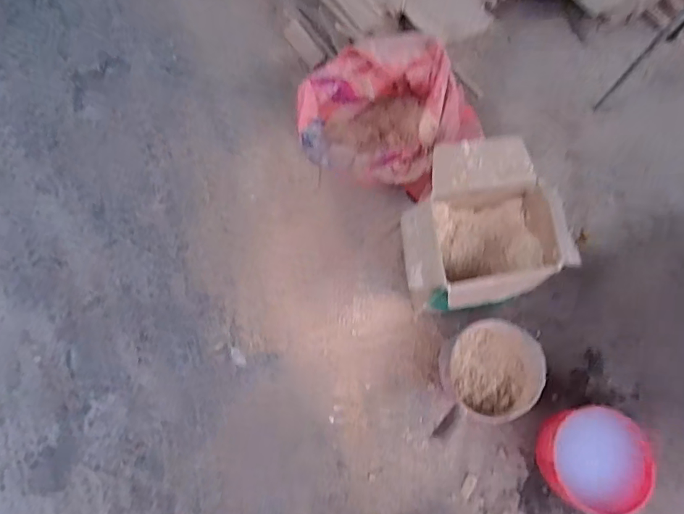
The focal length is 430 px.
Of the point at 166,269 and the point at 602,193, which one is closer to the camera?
the point at 166,269

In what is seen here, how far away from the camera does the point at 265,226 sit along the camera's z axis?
3.903 ft

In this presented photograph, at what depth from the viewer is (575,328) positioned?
3.718 ft

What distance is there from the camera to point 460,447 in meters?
1.005

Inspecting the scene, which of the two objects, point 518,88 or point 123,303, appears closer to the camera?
point 123,303

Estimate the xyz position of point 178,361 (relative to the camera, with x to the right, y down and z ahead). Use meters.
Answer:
(-0.396, 0.253, 1.048)

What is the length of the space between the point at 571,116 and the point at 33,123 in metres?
1.709

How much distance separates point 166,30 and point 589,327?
159.7 centimetres

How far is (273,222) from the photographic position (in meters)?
1.193

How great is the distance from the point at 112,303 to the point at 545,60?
149.3cm

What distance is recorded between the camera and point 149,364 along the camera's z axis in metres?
1.050

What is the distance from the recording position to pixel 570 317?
3.766ft

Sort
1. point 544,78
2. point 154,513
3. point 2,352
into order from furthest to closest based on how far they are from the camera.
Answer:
point 544,78
point 2,352
point 154,513

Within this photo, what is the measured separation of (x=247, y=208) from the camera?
1217 millimetres

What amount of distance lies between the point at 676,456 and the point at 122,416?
53.21 inches

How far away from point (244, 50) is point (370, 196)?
70.1 cm

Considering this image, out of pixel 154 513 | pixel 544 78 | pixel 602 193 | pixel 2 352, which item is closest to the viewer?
pixel 154 513

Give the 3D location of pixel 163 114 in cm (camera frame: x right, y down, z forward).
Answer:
(-53.3, -42.6, 129.8)

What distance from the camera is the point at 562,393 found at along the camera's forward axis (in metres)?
1.087

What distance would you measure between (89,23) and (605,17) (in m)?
1.751

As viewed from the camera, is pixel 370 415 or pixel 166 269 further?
pixel 166 269

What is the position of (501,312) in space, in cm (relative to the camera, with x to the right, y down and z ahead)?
(42.9, 15.0, 116.7)

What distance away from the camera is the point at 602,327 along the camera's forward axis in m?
1.140
